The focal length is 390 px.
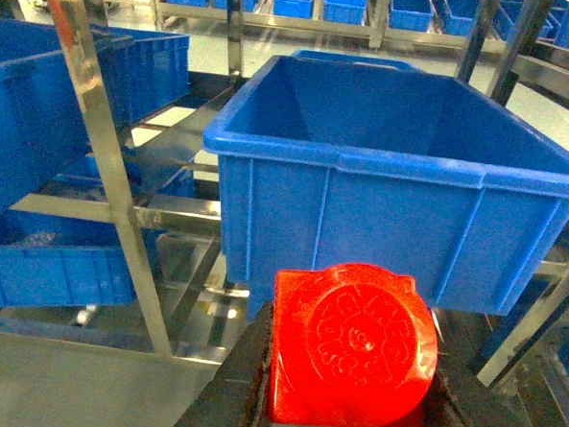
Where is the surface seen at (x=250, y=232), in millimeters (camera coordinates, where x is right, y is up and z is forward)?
(-32, -19, 372)

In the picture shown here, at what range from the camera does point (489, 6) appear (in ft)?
3.21

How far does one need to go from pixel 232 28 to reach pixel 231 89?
161 mm

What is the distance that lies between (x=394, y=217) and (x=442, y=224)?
44 millimetres

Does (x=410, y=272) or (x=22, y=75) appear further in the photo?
(x=22, y=75)

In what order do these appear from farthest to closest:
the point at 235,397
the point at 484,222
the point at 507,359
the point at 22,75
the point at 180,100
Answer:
1. the point at 180,100
2. the point at 507,359
3. the point at 22,75
4. the point at 484,222
5. the point at 235,397

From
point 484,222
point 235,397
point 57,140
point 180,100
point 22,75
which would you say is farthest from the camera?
point 180,100

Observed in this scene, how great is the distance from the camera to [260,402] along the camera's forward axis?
6.9cm

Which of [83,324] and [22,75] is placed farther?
[83,324]

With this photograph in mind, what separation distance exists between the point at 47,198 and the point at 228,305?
0.80 metres

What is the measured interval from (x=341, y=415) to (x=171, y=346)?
32.14 inches

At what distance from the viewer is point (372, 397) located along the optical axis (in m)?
0.07

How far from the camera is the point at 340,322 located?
0.07m

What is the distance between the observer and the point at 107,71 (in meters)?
0.46

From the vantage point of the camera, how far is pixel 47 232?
1.15 metres

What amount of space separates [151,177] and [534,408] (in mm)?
884

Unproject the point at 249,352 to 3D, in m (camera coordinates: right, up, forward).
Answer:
(-0.006, -0.026, 0.070)

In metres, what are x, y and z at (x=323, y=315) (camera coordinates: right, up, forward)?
(0.008, -0.020, 0.073)

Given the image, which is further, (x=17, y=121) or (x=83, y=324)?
(x=83, y=324)

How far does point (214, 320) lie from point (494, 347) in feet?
2.66

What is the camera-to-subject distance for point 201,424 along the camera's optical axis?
6.0cm

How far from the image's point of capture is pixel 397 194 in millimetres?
332

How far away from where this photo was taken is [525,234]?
342 mm
